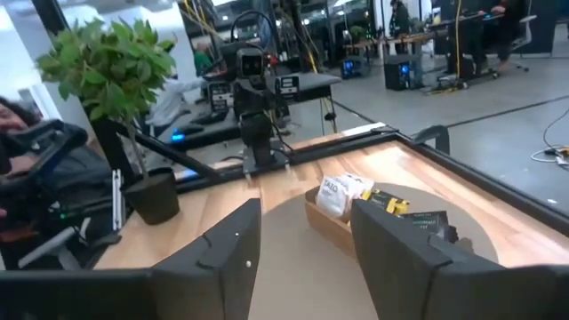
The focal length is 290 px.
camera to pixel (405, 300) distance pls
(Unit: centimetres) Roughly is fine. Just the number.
7
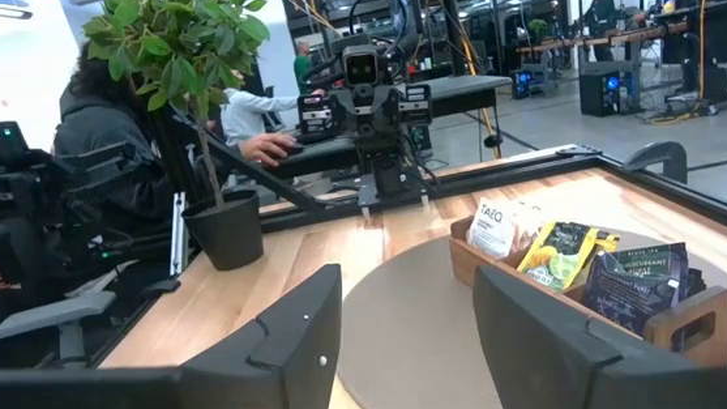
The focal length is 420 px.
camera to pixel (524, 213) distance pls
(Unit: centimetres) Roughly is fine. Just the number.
42
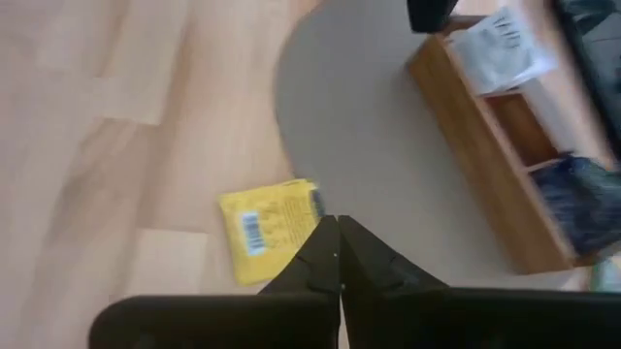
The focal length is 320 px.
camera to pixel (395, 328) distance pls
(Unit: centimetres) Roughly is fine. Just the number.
5
